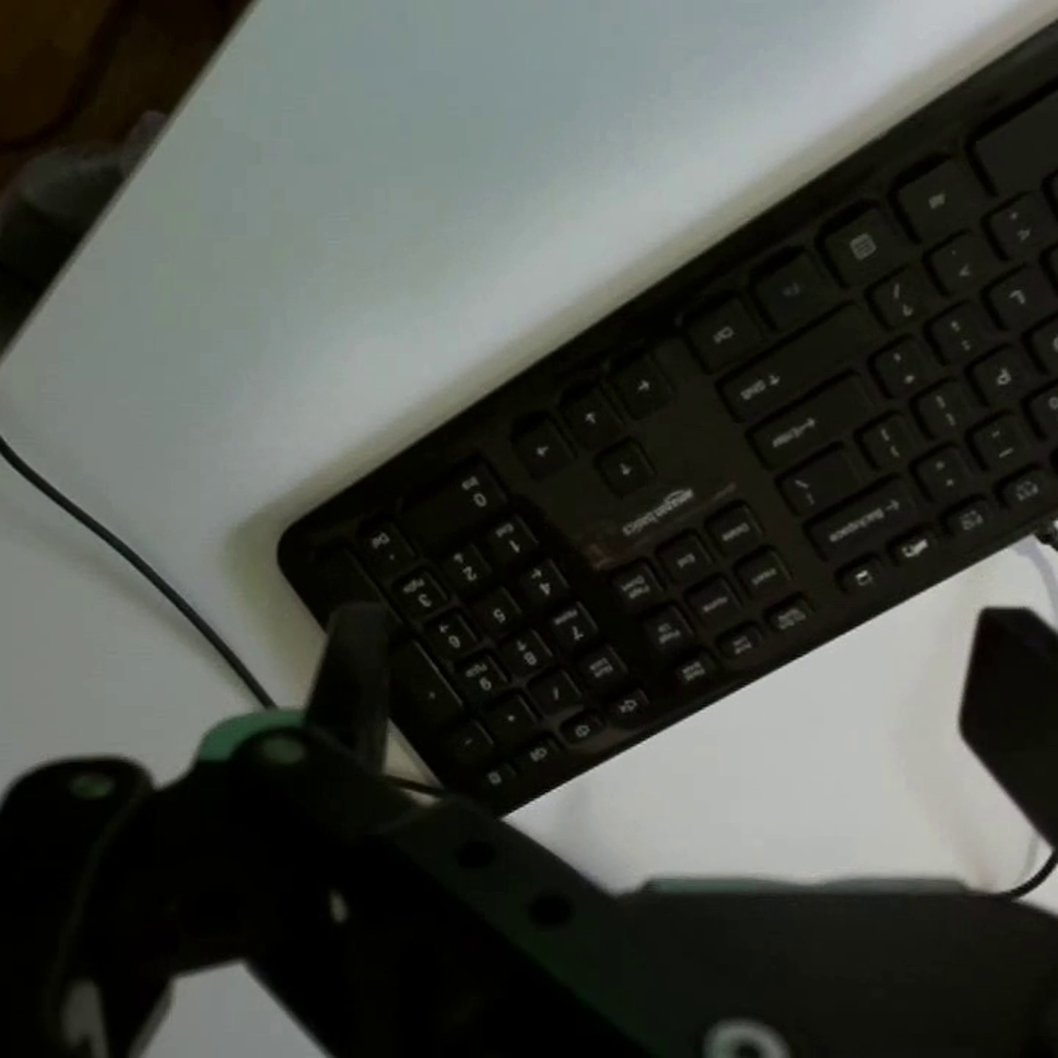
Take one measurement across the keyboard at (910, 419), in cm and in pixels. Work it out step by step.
Physical size ≈ 13.4 cm
Edge pixels: (791, 198), (984, 556)
Size in pixels = √((984 - 791)² + (556 - 198)²) = 407 px
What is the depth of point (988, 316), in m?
0.331
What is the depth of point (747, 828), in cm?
43.2
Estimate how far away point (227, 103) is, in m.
0.334
